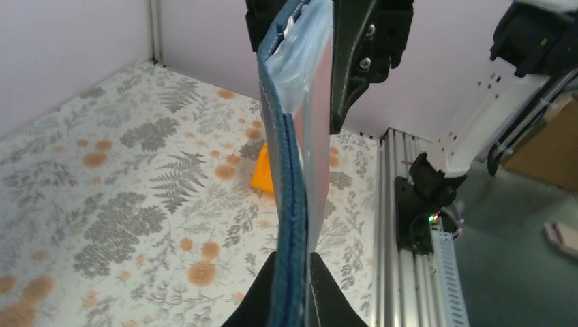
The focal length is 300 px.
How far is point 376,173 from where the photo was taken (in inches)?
27.81

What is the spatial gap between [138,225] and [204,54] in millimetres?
557

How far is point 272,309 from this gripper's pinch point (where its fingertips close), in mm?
37

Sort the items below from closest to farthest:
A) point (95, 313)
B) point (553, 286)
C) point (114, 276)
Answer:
point (95, 313) < point (114, 276) < point (553, 286)

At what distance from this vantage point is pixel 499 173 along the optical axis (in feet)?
2.700

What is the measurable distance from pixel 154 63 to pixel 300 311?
969mm

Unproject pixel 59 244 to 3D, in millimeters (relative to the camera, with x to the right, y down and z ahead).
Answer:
(-333, 118, 421)

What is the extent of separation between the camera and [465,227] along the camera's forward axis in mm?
636

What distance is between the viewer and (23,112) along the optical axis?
55.4 cm

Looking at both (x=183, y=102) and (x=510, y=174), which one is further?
(x=510, y=174)

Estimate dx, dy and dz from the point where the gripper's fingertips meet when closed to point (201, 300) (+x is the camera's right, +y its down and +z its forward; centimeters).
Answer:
(-12.7, 15.9, 31.7)

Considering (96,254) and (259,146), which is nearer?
(96,254)

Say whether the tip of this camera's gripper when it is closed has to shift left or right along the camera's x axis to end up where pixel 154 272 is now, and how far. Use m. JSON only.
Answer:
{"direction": "left", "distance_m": 0.198}

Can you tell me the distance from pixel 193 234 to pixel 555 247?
2.539 ft

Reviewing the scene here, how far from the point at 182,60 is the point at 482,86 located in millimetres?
773

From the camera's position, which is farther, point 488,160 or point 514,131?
point 488,160

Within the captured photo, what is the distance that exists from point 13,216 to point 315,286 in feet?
1.825

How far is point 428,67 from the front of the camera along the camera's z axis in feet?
2.413

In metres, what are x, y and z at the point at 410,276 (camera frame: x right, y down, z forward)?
(0.213, 0.202, 0.519)

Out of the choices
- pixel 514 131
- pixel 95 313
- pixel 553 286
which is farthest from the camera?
pixel 514 131

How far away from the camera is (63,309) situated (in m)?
0.366

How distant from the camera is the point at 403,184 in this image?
0.675 m

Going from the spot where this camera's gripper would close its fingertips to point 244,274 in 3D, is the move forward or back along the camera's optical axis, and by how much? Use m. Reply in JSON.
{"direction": "forward", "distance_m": 0.358}

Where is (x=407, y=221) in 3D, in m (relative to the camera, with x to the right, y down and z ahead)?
(0.235, 0.117, 0.590)

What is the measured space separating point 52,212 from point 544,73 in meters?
0.726

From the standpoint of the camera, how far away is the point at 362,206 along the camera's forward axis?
24.33 inches

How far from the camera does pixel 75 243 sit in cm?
42.6
